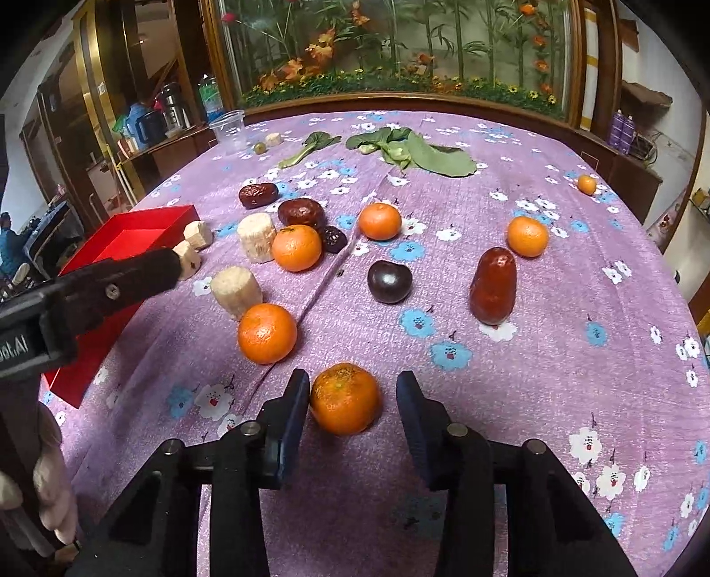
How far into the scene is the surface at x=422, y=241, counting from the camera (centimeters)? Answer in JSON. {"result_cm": 20.9}
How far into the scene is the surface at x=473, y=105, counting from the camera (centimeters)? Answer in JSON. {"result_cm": 88.0}
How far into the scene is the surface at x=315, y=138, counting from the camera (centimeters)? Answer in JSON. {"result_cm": 39.5}
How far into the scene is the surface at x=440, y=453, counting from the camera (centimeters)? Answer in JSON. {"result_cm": 6.9}
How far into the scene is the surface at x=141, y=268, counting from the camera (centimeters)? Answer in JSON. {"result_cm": 7.9}
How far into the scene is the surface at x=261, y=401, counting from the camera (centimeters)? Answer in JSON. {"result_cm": 13.6}
